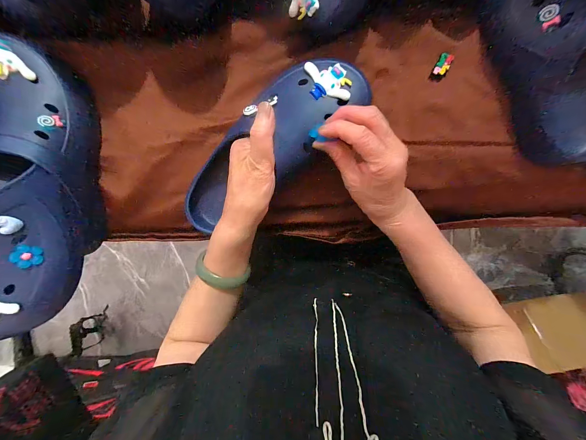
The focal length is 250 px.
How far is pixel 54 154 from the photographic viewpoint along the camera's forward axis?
290 millimetres

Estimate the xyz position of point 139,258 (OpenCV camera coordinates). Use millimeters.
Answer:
(-623, 157, 1000)

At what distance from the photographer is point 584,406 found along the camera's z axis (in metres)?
0.668

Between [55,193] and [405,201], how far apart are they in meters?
0.398

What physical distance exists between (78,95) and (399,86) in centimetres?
41.3

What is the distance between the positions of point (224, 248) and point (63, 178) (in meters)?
0.219

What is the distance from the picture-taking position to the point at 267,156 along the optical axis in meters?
0.229

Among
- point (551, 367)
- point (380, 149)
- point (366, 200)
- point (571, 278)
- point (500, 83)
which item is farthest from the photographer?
point (571, 278)

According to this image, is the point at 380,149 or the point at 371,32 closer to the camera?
the point at 380,149

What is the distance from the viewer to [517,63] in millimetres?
278

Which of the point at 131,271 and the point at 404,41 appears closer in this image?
the point at 404,41

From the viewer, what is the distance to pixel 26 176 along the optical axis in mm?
265

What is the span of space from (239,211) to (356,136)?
0.128m

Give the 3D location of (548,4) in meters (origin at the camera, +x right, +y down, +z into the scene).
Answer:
(0.261, -0.220, 0.251)

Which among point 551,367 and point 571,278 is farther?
point 571,278

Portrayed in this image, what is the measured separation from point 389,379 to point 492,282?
0.969 m

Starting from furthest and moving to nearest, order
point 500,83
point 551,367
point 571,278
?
point 571,278, point 551,367, point 500,83

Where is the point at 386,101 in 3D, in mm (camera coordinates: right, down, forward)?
(121, -154, 319)

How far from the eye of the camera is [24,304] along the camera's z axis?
26.3cm

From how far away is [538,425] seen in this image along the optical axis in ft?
0.585

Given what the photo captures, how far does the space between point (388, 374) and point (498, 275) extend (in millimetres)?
974

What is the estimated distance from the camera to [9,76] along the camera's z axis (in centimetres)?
28.5

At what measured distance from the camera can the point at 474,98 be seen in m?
0.306
